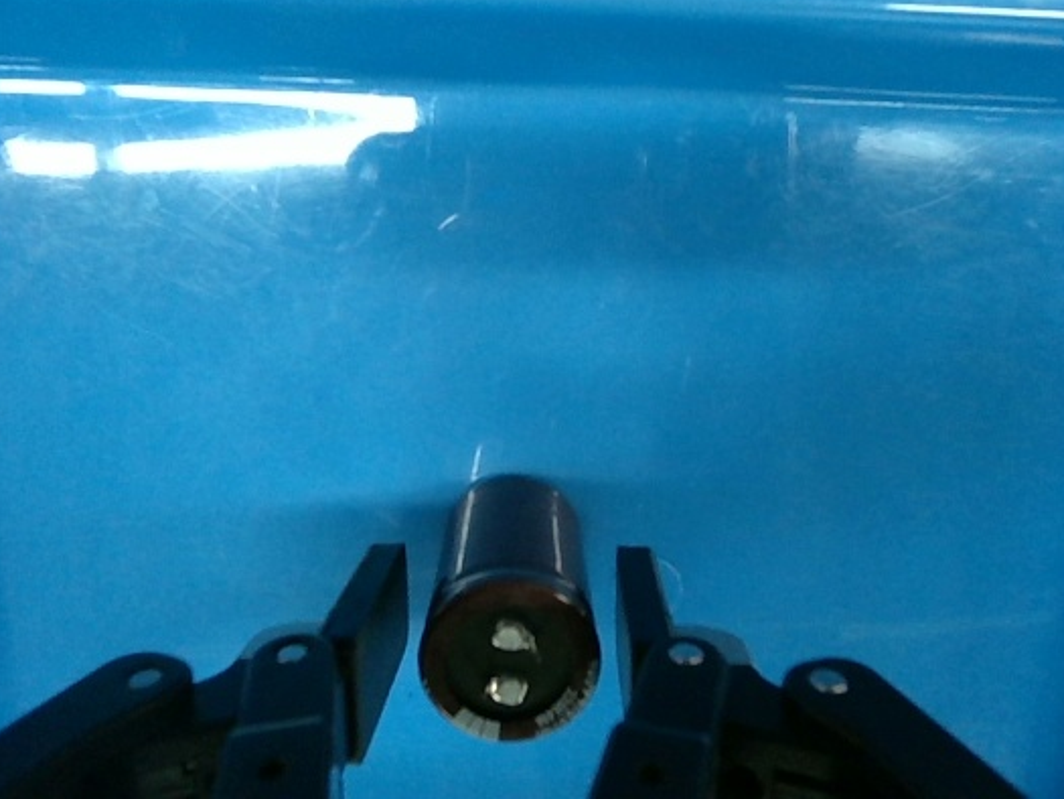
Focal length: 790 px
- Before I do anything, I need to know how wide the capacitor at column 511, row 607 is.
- Roughly 2.7 centimeters.
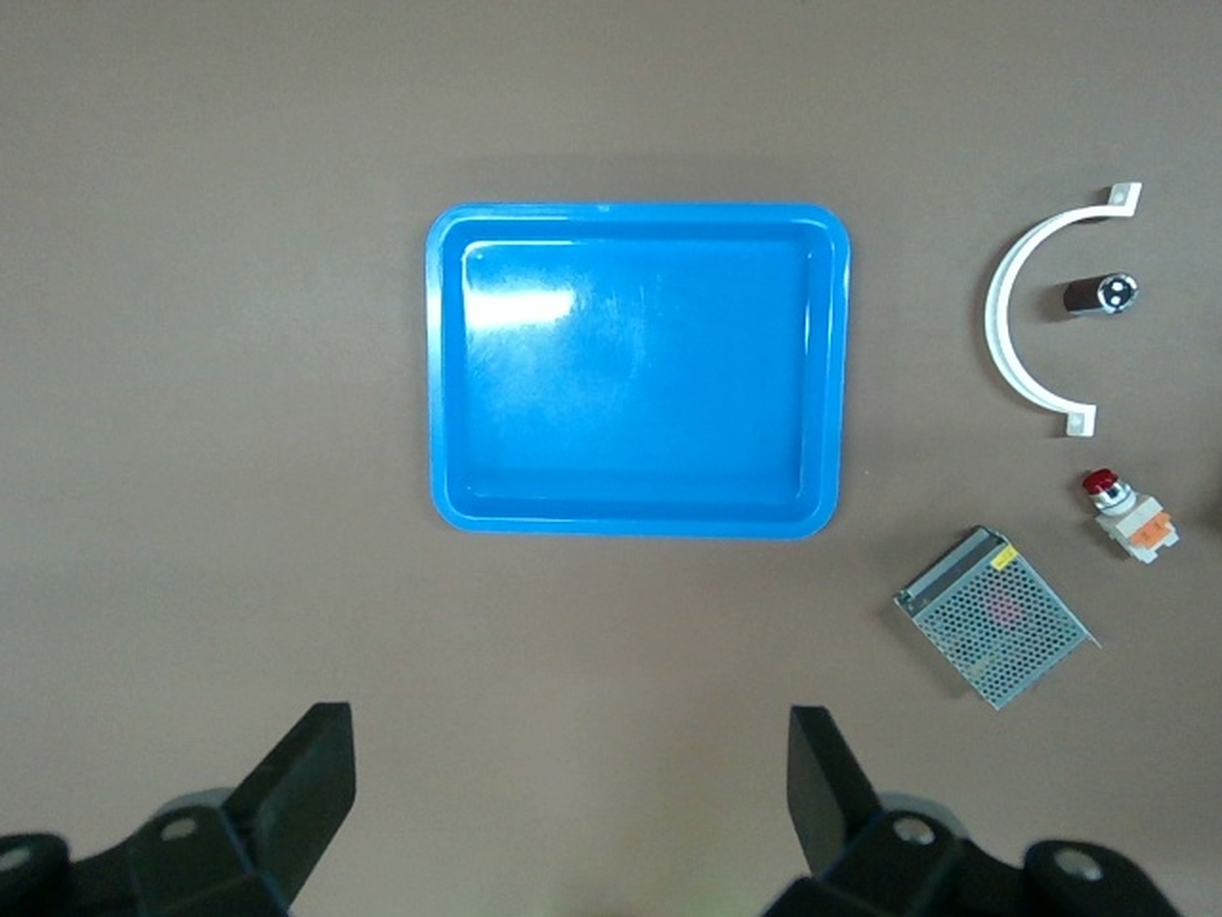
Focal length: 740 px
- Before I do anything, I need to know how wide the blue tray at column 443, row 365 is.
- Roughly 33.4 centimeters.
